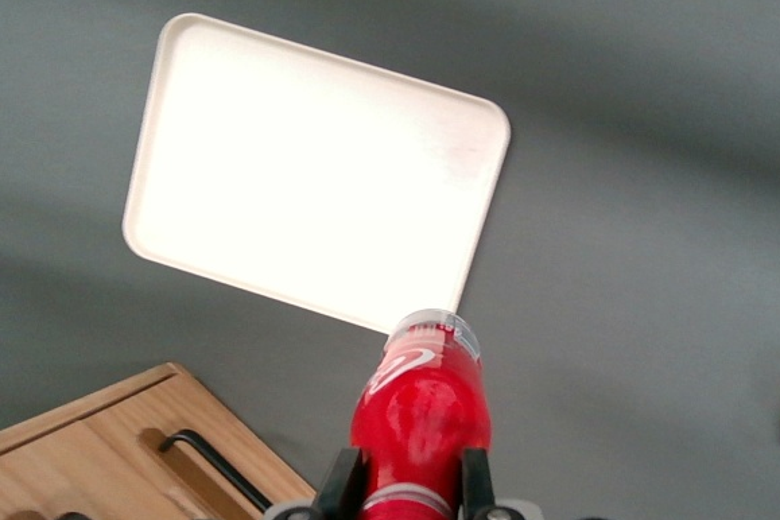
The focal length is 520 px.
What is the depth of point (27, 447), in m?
0.387
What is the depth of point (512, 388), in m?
0.584
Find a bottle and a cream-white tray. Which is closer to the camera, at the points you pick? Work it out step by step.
Bottle: at (422, 415), depth ≈ 16.0 cm
Cream-white tray: at (303, 171), depth ≈ 56.2 cm
Depths: 16.0 < 56.2
Answer: bottle
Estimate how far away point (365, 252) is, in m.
0.571
